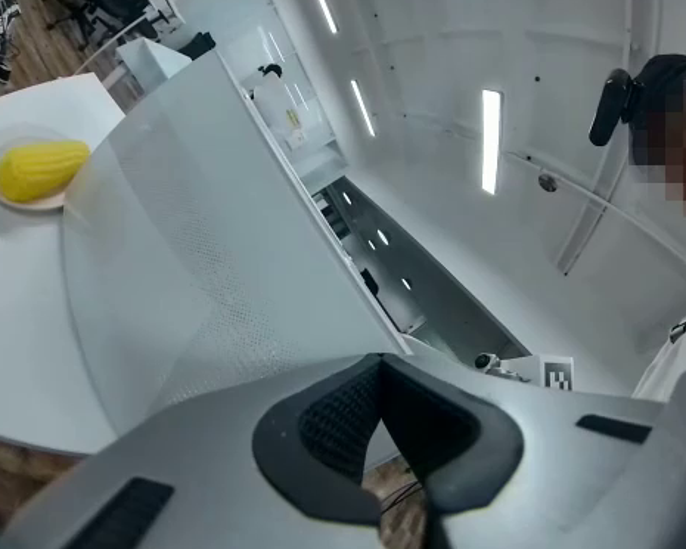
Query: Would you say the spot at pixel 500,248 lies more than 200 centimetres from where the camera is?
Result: Yes
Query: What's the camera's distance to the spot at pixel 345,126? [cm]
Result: 485.4 centimetres
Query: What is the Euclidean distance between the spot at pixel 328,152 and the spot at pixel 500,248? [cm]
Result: 458.5 centimetres
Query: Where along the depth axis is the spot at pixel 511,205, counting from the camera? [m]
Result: 2.711 metres
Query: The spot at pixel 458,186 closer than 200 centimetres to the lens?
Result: No
